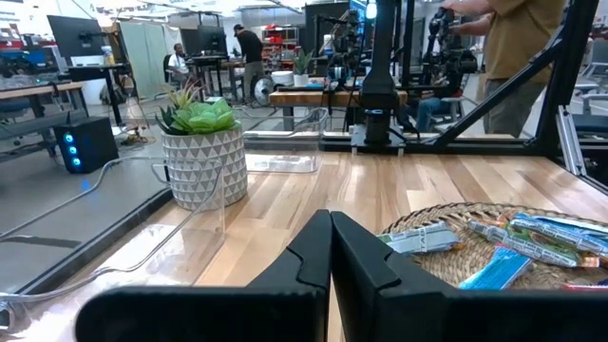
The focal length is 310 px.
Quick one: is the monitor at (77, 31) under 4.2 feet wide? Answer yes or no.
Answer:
yes
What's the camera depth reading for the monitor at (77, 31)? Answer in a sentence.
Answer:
In camera coordinates, the monitor at (77, 31) has a depth of 12.2 feet.
